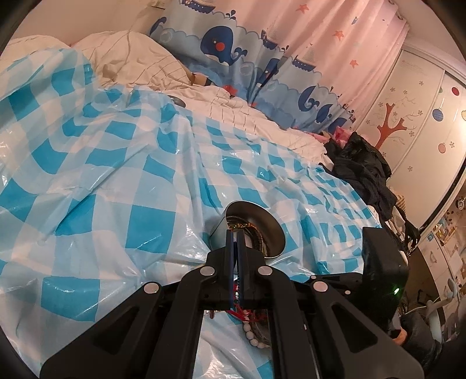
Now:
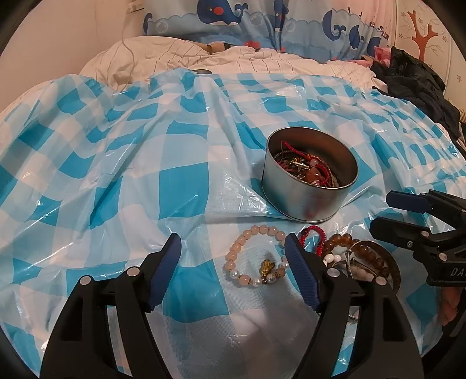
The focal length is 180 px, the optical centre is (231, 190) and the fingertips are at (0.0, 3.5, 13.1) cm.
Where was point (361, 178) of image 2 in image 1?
[285, 249]
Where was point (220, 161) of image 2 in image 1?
[183, 212]
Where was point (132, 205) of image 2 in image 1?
[108, 231]
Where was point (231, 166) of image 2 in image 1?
[189, 218]
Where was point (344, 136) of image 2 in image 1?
[280, 212]
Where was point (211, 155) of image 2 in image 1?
[177, 205]
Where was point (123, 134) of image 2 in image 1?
[101, 147]
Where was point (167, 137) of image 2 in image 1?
[143, 173]
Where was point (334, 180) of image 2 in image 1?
[264, 247]
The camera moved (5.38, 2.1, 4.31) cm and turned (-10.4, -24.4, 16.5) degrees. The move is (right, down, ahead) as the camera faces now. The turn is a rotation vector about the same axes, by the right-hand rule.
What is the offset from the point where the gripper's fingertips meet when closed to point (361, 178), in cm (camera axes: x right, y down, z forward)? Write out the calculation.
Match in image 1: (285, 249)
Lens distortion: too large to triangulate
Depth: about 18.5 cm
Right of the camera: about 16.5 cm
Down from the camera: about -1.5 cm
Offset = (right, down, depth) - fingertips = (16.5, -1.5, 18.5) - (0.0, 3.5, 13.1) = (16.5, -5.0, 5.4) cm
Would closing now pinch that exact spot? no
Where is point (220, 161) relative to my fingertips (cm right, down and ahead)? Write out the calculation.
Match in image 1: (183, 212)
Lens distortion: small
Corrected for the turn = (183, 212) rotated by (10.4, 24.4, -16.5) degrees = (264, 180)
Parallax in x = 264 - 220 = 44 px
Pixels from centre = 264 - 231 = 33 px
Depth = (focal length * move right - pixels from centre * move ahead) / parallax = (180 * 5.38 - 33 * 4.31) / 44 = (968.4 - 142.23) / 44 = 826.17 / 44 = 18.8 cm
Right of the camera = (x - centre x) * depth / focal length = (220 - 231) * 18.8 / 180 = -1.1 cm
Down from the camera = (y - centre y) * depth / focal length = (161 - 190) * 18.8 / 180 = -3.0 cm
Offset = (right, down, depth) - fingertips = (-1.1, -3.0, 18.8) - (0.0, 3.5, 13.1) = (-1.1, -6.5, 5.7) cm
Would closing now pinch that exact spot? no
